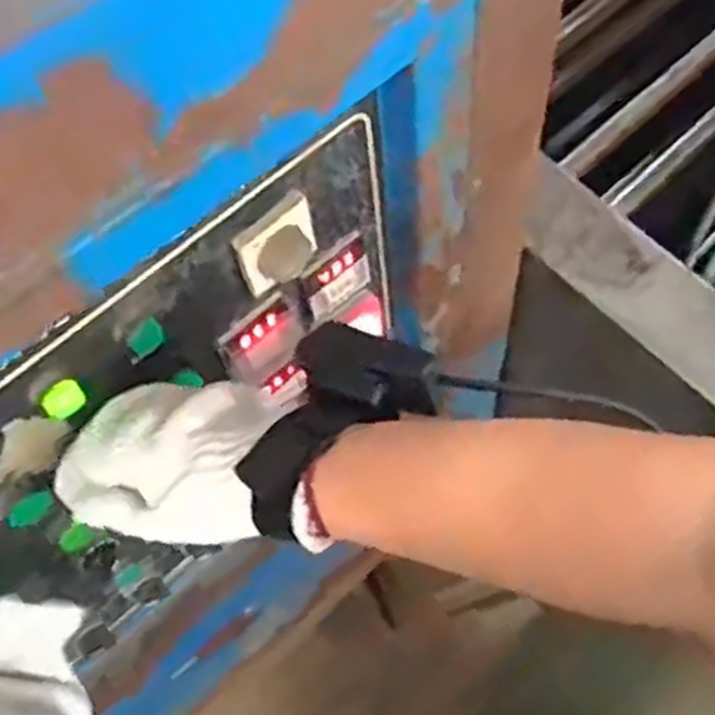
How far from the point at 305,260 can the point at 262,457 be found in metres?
0.157

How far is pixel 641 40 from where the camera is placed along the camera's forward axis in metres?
1.114

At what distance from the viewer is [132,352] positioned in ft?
1.488

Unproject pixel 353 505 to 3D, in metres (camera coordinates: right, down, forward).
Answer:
(-0.001, 0.065, 0.370)

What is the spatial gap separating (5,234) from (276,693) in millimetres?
1028

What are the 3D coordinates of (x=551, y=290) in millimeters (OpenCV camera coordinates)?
(176, -61, 763)

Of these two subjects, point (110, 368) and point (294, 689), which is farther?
point (294, 689)

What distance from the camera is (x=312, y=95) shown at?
0.399 m

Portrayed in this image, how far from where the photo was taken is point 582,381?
0.797 meters

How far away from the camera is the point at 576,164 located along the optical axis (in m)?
0.902

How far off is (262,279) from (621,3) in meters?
0.832

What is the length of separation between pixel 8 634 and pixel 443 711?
2.939 feet

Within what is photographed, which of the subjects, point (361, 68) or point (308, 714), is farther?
point (308, 714)

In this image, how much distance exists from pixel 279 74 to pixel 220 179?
0.051 m

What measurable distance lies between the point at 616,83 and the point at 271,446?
3.124 ft

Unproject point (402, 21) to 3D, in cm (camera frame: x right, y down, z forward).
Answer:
(2.2, -15.4, 40.5)

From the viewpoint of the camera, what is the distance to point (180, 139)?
361mm

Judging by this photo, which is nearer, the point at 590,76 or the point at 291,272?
the point at 291,272

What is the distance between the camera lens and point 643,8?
42.96 inches

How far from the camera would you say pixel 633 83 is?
1.134 meters

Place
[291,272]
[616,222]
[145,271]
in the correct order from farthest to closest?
[616,222], [291,272], [145,271]

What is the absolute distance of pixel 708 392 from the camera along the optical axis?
67.9 cm

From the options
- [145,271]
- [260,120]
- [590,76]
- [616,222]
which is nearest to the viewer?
[260,120]
